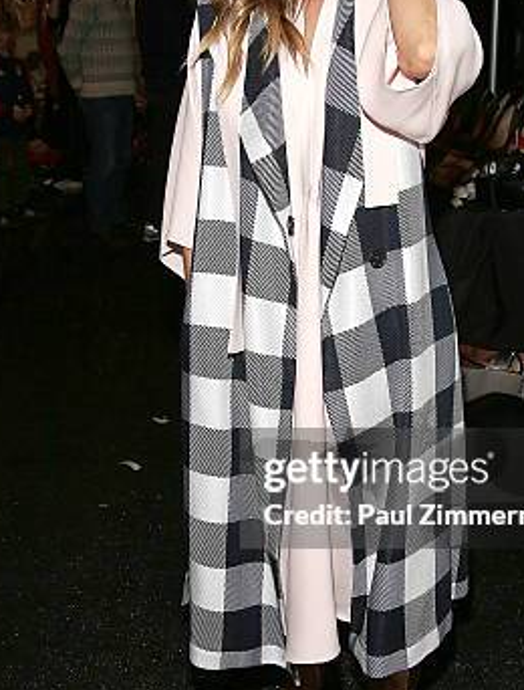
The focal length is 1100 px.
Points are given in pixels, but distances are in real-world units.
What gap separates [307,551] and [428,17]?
91 centimetres

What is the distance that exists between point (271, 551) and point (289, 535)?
69 mm

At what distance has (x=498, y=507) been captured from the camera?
118 inches

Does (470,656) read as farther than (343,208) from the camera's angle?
Yes

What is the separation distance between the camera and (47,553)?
2.91 m

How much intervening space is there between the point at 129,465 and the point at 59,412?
549mm

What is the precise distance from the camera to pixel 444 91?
1648 mm

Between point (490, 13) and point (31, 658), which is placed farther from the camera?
point (490, 13)

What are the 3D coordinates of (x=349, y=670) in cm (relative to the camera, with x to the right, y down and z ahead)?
(19, 70, 240)

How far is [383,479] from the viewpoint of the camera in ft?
6.19

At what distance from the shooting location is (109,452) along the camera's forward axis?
138 inches

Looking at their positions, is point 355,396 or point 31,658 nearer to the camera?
point 355,396

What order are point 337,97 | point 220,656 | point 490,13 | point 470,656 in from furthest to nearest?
point 490,13 > point 470,656 > point 220,656 > point 337,97

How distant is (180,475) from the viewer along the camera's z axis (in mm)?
3318

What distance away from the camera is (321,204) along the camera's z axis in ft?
5.73

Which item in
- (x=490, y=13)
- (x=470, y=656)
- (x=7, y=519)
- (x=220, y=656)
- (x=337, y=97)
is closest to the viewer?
(x=337, y=97)

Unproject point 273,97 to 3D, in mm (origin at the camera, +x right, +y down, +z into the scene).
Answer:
(17, -388, 1709)

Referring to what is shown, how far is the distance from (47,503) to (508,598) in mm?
1325

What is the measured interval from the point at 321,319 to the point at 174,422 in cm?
197

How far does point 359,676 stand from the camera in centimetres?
235

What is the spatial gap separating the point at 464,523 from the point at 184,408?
59 centimetres

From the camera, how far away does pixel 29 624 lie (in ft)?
8.57

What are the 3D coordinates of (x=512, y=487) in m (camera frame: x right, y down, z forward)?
(0.70, 0.39, 3.07)
